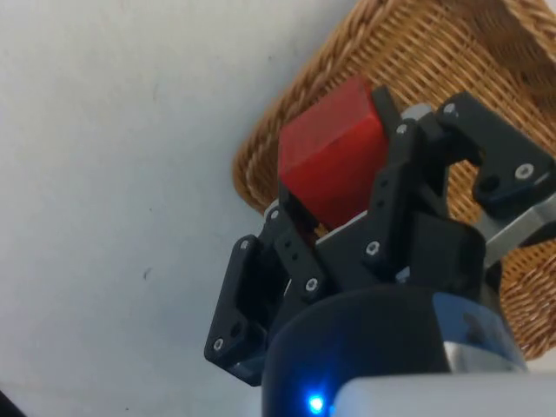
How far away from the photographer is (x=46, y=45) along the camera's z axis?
344mm

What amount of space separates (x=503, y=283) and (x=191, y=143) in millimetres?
277

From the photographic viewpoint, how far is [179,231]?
1.425 ft

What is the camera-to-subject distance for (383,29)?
325 mm

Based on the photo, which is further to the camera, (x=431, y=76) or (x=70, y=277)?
(x=70, y=277)

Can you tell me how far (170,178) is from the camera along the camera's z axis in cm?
40.3

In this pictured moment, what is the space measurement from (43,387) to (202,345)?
19.2 centimetres

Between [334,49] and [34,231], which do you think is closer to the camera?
[334,49]

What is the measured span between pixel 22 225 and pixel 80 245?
47 mm

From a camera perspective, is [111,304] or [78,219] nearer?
[78,219]

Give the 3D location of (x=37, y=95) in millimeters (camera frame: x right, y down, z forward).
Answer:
(-165, -84, 364)

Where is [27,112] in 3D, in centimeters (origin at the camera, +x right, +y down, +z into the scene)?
(-17.6, -7.4, 37.3)

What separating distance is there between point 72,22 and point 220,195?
0.155 metres

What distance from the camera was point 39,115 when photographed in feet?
1.225

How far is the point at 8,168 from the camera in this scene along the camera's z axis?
40.1 cm

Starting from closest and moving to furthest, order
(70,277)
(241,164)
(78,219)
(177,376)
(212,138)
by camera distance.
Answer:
1. (241,164)
2. (212,138)
3. (78,219)
4. (70,277)
5. (177,376)

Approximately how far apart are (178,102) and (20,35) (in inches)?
4.16

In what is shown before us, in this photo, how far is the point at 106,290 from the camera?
0.478m

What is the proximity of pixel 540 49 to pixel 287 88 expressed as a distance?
0.450 feet

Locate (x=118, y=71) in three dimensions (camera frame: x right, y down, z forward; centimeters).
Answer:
(-10.7, -9.7, 35.3)

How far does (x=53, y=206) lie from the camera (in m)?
0.421

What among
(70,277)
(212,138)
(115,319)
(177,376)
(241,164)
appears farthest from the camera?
(177,376)

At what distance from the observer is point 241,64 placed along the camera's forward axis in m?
0.348
